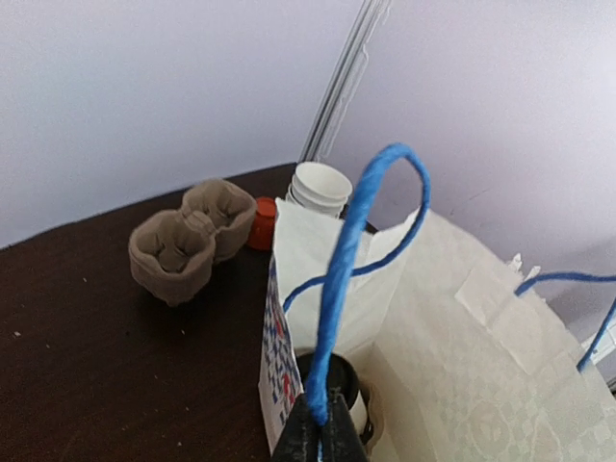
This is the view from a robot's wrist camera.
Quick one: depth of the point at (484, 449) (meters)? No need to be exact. around 0.21 m
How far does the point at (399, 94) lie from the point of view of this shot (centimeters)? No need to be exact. around 69 cm
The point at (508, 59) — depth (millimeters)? around 502 mm
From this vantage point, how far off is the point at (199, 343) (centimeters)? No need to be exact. around 42 cm
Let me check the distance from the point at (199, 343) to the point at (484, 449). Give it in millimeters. around 371 mm
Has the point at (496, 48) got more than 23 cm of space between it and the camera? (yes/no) yes
